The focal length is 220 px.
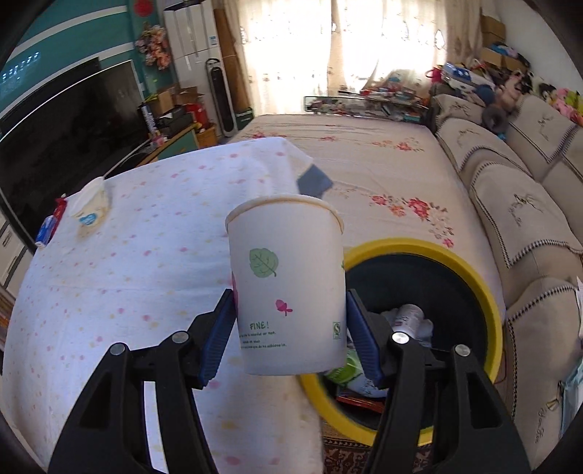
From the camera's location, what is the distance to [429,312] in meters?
0.270

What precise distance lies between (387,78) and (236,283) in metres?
2.649

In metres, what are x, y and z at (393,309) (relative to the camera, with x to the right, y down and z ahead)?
(0.163, 0.111, 0.312)

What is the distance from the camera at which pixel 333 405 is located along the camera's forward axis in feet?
0.482

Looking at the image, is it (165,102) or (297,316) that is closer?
(297,316)

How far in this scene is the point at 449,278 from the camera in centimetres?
22.4

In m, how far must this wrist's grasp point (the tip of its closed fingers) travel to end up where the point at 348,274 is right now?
0.132

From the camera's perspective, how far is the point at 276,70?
6.633 feet

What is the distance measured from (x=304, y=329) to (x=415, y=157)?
5.188ft

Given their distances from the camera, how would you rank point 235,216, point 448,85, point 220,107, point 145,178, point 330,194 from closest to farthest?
point 235,216 → point 145,178 → point 330,194 → point 448,85 → point 220,107

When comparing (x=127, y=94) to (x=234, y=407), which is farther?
(x=127, y=94)

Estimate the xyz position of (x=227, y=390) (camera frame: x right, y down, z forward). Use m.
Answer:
(-0.043, 0.104, 0.124)

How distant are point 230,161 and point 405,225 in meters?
0.834

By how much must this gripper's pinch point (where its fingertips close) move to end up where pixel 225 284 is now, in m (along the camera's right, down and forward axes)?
(-0.055, 0.003, 0.051)

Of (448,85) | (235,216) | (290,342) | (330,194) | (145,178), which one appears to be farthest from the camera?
(448,85)

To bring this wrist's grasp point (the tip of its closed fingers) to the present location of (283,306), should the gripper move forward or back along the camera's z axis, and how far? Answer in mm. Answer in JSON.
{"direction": "back", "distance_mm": 38}

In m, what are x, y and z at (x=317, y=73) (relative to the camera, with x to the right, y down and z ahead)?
(0.318, -1.833, 1.992)

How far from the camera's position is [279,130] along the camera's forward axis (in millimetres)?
1777

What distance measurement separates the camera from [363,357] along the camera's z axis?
79 millimetres

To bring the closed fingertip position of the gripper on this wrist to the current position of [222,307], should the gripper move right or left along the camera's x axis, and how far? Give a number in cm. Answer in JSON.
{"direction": "left", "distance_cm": 3.2}

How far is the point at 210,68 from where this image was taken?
159.4 centimetres

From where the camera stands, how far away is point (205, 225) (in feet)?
0.766

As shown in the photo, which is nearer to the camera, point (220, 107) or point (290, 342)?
point (290, 342)

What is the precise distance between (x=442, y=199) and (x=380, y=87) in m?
1.671

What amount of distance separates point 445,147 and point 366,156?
67.0cm

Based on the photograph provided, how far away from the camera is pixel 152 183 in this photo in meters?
0.303

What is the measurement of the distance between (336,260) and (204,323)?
0.224 ft
